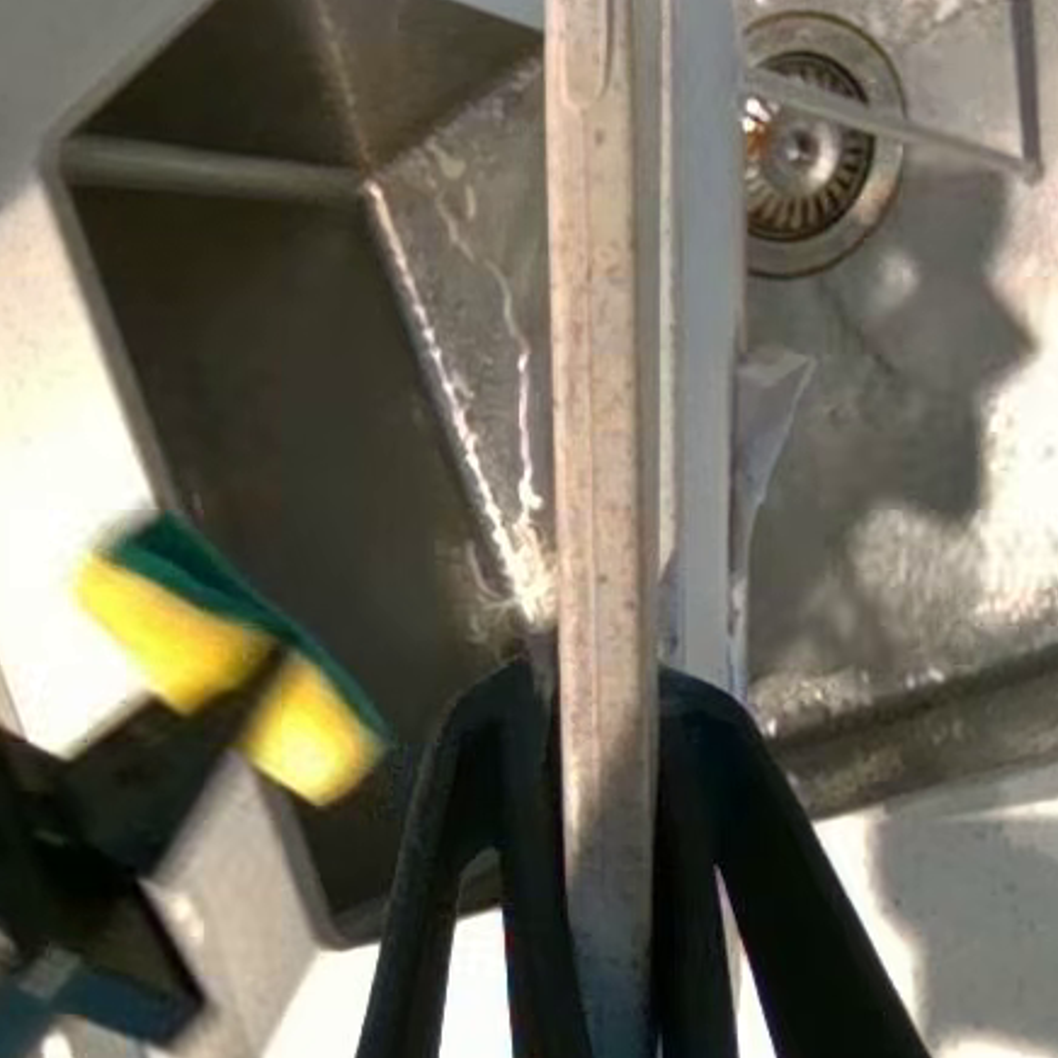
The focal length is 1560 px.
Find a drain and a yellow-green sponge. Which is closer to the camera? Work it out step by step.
Drain: pixel (818, 171), depth ≈ 69.5 cm
Yellow-green sponge: pixel (183, 612), depth ≈ 43.7 cm
Comparison: 43.7 < 69.5
Answer: yellow-green sponge
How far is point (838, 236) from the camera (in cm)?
69.6
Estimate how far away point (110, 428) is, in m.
0.769
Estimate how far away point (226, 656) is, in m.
0.435
